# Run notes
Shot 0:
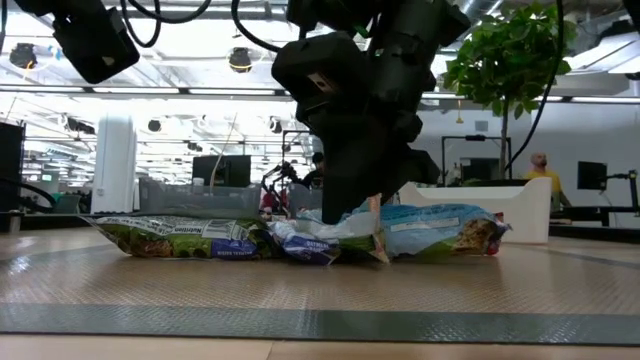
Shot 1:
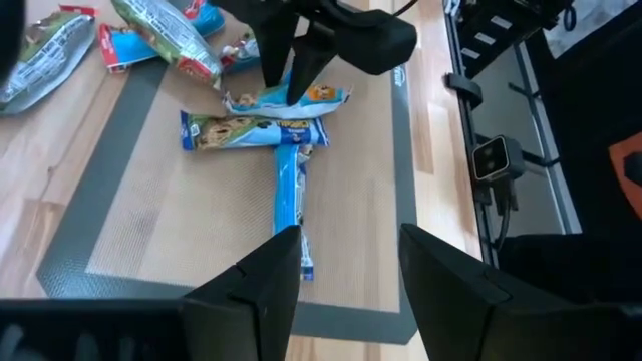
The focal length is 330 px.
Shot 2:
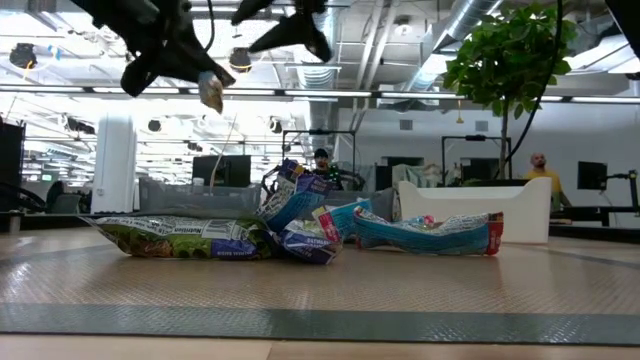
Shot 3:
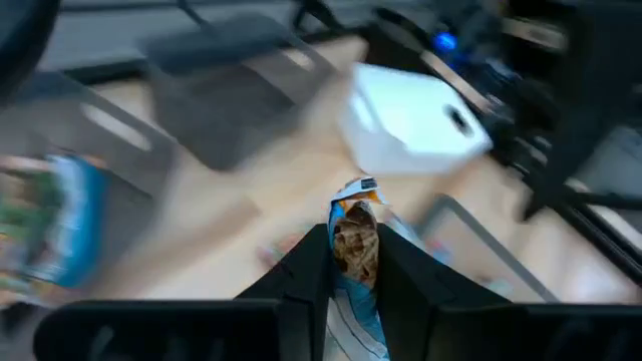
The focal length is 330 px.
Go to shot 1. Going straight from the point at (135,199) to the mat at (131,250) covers 4.0 cm.
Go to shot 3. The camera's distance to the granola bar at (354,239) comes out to 8.8 cm.
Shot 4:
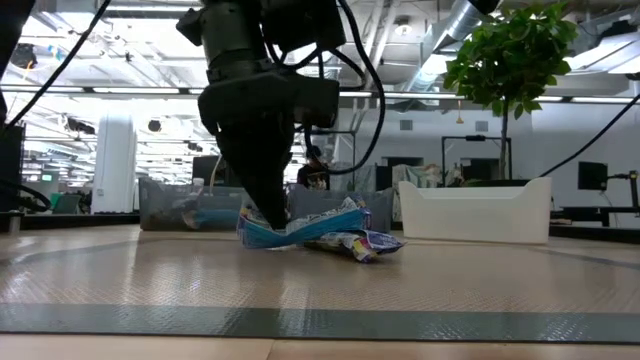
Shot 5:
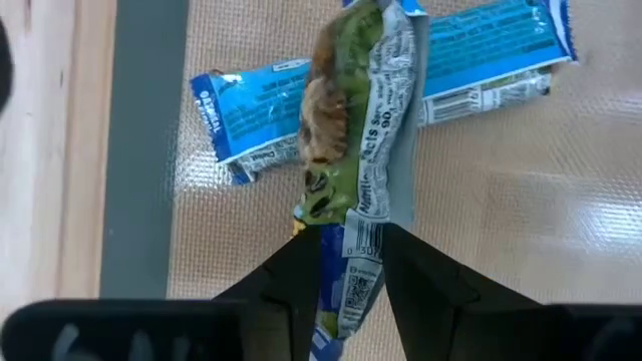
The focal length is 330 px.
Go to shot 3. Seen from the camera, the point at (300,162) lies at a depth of 41.2 cm.
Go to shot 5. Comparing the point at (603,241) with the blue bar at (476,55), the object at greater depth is the point at (603,241).
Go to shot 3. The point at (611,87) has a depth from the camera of 11.9 cm.
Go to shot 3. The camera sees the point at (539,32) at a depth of 15.9 cm.
